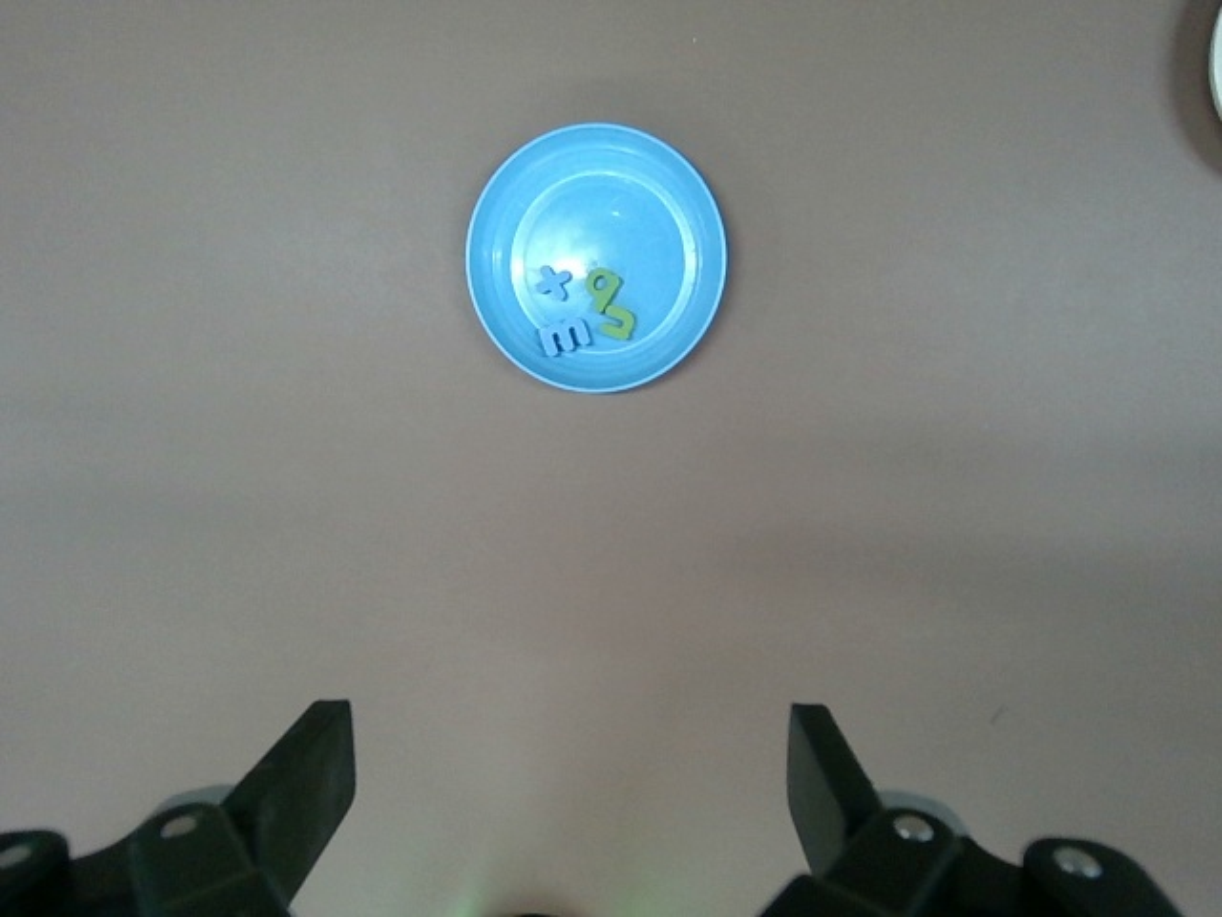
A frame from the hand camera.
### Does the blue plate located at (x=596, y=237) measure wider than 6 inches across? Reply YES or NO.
YES

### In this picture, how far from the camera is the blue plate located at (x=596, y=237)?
22.7 inches

